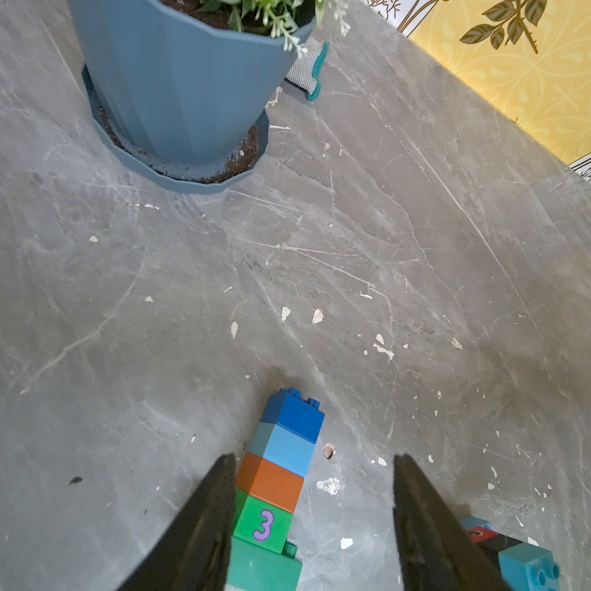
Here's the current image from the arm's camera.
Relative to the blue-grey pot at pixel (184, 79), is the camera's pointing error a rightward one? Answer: Yes
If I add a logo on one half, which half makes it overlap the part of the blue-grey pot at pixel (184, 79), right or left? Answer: Left
